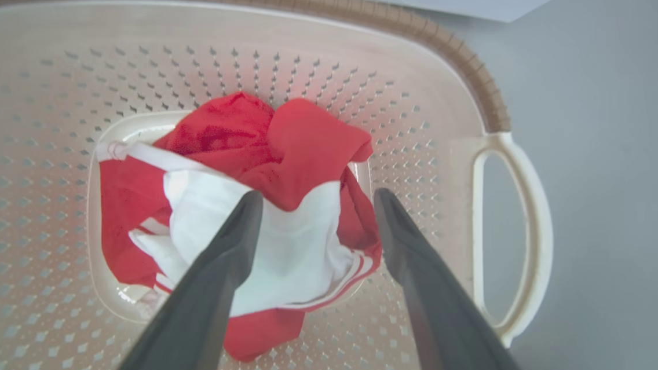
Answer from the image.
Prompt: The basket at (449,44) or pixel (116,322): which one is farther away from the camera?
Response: pixel (116,322)

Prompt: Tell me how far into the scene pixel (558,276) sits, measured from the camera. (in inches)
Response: 14.3

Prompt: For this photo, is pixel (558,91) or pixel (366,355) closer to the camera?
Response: pixel (366,355)

